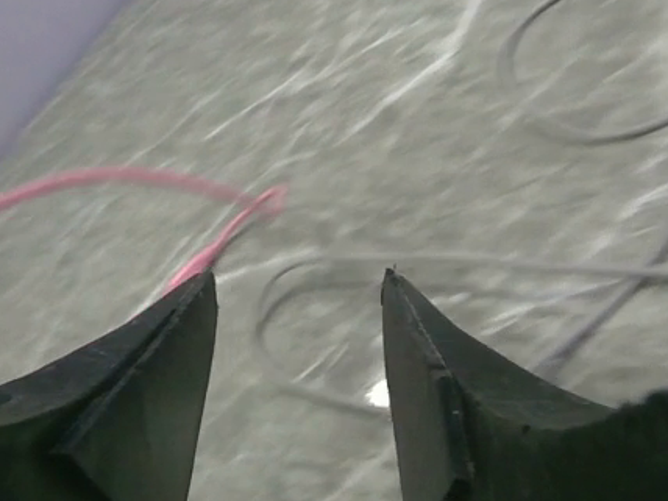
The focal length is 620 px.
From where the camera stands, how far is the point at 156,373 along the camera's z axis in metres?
0.098

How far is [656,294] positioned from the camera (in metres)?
0.218

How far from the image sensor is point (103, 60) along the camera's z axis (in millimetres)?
610

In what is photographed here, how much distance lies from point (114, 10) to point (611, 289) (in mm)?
639

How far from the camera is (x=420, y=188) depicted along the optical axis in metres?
0.300

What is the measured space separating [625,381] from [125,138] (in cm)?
41.0

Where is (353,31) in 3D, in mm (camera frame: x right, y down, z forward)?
(13, -145, 401)

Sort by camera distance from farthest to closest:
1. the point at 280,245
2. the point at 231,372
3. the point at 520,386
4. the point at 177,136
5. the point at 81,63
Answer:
the point at 81,63 > the point at 177,136 > the point at 280,245 > the point at 231,372 > the point at 520,386

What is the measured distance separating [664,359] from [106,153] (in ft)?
1.408

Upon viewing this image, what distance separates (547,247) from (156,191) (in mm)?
276

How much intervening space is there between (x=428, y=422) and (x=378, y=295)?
19.3 centimetres

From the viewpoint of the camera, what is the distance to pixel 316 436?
0.260 meters

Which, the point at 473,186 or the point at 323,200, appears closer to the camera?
the point at 473,186

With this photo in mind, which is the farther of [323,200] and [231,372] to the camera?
[323,200]

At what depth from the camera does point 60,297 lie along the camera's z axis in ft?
1.372

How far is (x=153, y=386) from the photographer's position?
97mm

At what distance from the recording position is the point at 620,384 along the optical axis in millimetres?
210

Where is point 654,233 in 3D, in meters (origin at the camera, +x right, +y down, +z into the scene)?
(0.119, -0.006, 0.229)

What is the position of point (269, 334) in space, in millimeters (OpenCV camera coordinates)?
(-32, 41, 303)

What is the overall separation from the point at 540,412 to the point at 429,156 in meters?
0.247

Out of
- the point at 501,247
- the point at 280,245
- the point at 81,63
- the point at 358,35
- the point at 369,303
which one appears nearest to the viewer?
the point at 501,247

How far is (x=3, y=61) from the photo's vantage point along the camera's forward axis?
1.996 ft

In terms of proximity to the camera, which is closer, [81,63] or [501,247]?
[501,247]
